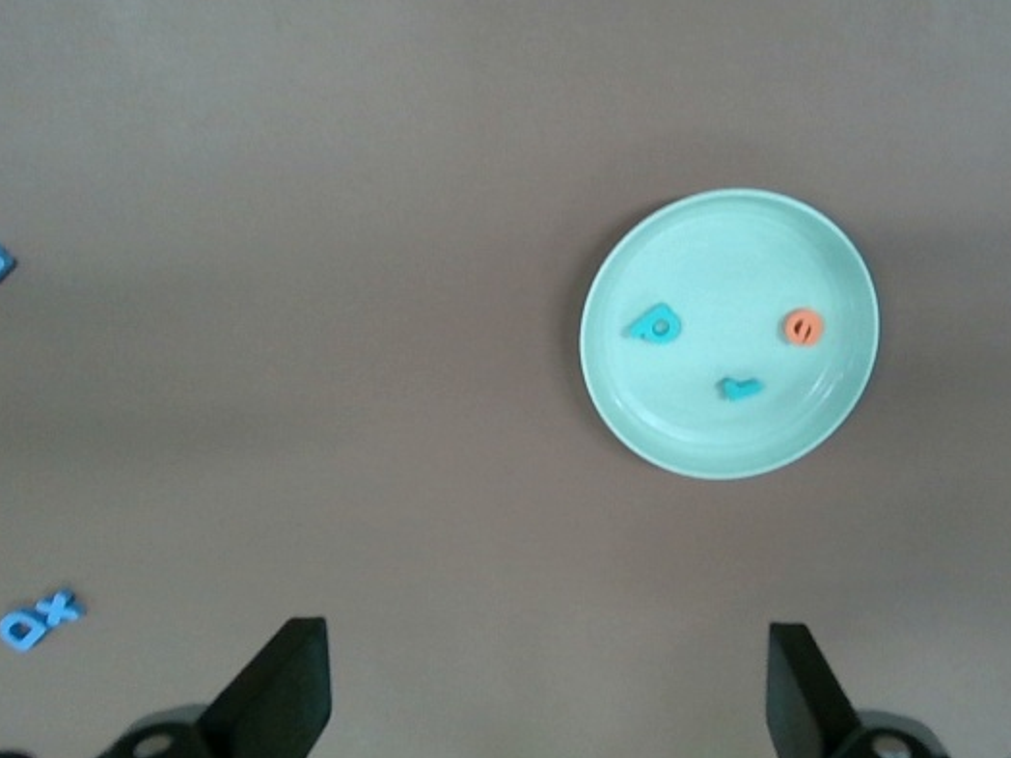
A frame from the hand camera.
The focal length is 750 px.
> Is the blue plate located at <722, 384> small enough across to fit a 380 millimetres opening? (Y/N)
Y.
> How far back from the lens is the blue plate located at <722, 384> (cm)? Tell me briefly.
The blue plate located at <722, 384> sits 52.6 centimetres from the camera.
